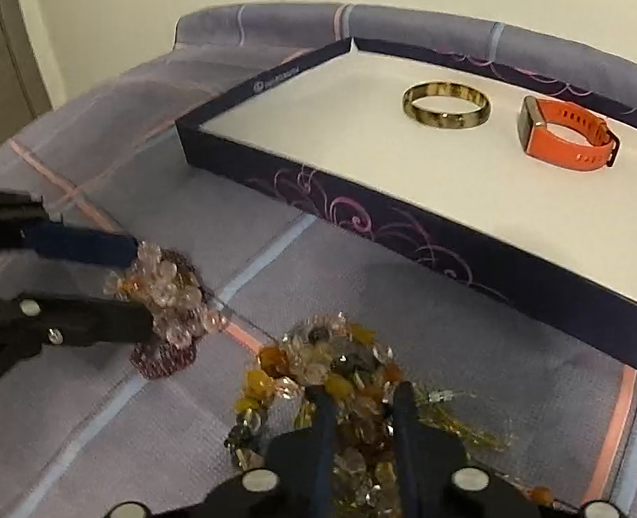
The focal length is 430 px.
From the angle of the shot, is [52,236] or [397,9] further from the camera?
[397,9]

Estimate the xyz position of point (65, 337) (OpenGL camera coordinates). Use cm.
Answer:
(-9.0, -2.5, -13.0)

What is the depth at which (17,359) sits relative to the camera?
0.376 ft

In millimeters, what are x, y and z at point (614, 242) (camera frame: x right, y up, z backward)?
(145, 11, -176)

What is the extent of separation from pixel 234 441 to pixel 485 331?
0.100m

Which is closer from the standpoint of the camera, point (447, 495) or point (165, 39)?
point (447, 495)

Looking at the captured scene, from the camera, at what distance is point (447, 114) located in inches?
10.08

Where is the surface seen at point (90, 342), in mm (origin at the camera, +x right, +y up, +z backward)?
(-84, -28, -139)

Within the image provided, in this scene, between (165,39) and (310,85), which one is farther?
(165,39)

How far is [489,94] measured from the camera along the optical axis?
0.931 ft

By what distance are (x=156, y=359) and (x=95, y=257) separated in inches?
2.74

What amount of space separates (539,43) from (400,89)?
13.7cm

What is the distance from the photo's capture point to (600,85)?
0.277 m

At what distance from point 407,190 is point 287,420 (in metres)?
0.135

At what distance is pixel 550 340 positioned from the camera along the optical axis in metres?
0.146

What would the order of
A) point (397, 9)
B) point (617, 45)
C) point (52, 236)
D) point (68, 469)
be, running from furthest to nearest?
1. point (397, 9)
2. point (617, 45)
3. point (52, 236)
4. point (68, 469)

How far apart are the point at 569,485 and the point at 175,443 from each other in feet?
0.442

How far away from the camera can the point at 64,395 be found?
15.6cm

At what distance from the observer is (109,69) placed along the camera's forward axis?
2.895 feet

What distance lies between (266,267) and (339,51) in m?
0.238

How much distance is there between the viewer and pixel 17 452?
13.6 cm

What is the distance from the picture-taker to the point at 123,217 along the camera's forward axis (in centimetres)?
24.1

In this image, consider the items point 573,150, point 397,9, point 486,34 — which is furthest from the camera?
point 397,9
